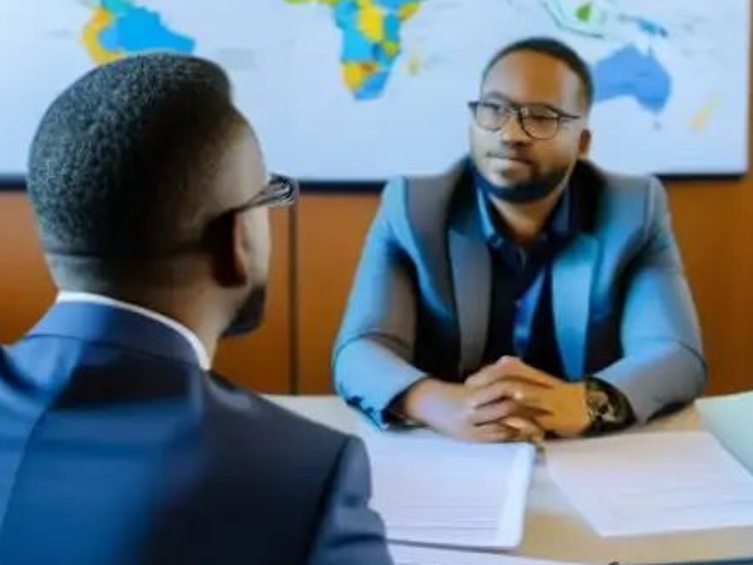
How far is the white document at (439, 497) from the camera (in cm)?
244.3
